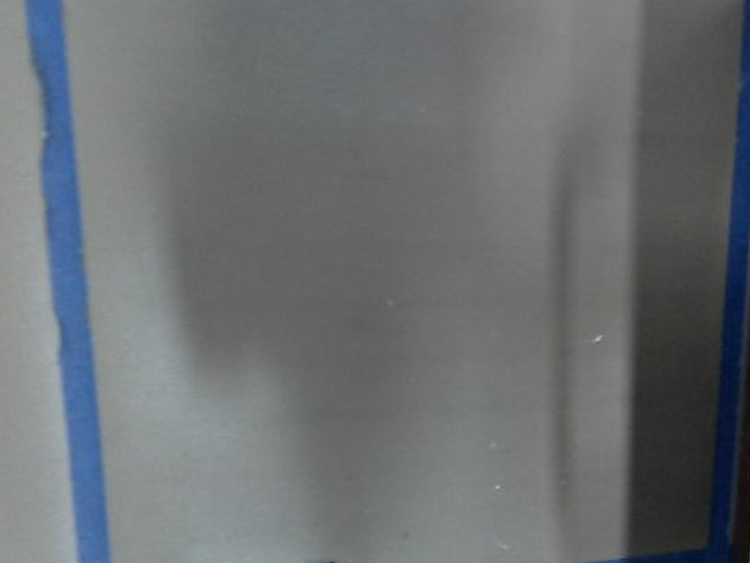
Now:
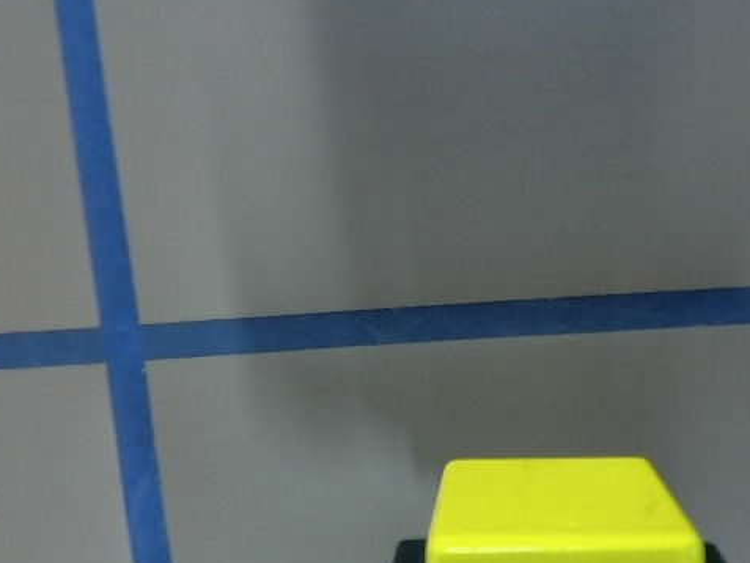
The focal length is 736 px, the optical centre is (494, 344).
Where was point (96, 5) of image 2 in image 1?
out of view
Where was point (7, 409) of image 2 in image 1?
out of view
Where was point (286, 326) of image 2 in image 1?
out of view
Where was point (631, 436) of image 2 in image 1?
out of view
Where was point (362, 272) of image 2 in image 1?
out of view
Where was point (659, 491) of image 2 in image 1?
out of view
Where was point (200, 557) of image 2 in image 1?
out of view
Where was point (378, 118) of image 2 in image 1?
out of view
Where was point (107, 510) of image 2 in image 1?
out of view
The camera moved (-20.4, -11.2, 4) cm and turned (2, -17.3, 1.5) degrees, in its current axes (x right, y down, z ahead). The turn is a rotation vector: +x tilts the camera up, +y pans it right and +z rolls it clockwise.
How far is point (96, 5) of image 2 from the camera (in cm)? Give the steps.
In image 1: out of view, so can't triangulate
Depth ≈ 19.4 cm
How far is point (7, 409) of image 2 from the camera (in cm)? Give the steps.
In image 1: out of view, so can't triangulate
Depth ≈ 21.3 cm
